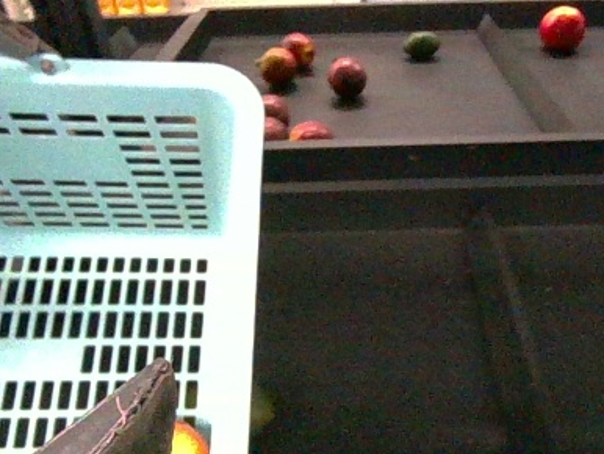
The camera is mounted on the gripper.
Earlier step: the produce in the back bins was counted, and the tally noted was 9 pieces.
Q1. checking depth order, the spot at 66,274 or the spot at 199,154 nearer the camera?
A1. The spot at 199,154, I think.

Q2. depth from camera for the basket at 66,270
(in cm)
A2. 53.4 centimetres.

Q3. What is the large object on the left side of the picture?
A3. A pale teal plastic basket with slots

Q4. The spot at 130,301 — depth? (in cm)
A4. Close to 52.1 centimetres.

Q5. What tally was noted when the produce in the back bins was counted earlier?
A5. The tally noted was 9 pieces.

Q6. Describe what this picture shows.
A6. A pale perforated plastic basket stands in front of dark display bins, with several pieces of red and green produce in the bins at the back.

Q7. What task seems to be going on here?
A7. It looks like produce is being moved between the dark bins and a basket.

